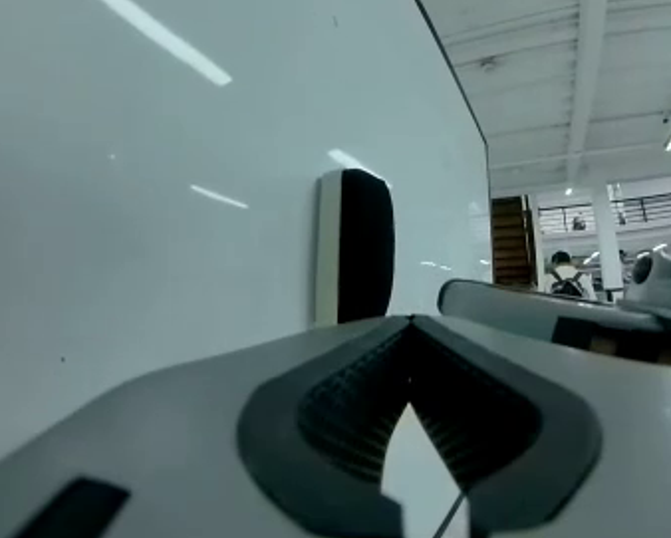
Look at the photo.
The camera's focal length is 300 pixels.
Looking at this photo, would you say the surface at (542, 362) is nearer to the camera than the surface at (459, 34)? Yes
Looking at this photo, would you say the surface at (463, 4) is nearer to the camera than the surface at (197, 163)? No
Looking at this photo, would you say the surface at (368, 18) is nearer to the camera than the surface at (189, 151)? No
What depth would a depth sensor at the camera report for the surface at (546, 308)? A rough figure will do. 106mm
